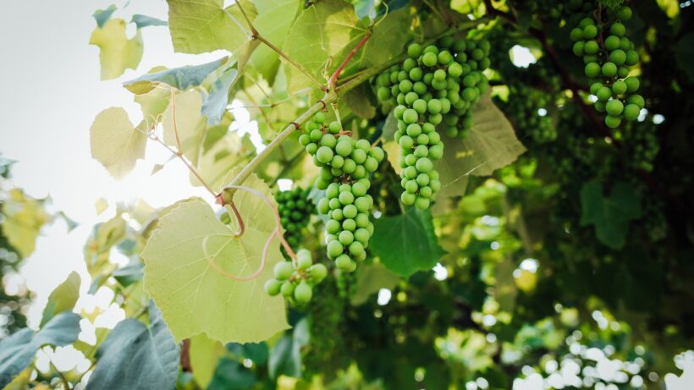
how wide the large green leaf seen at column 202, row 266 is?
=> Roughly 130 millimetres.
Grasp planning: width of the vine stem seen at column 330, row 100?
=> Roughly 9 millimetres.
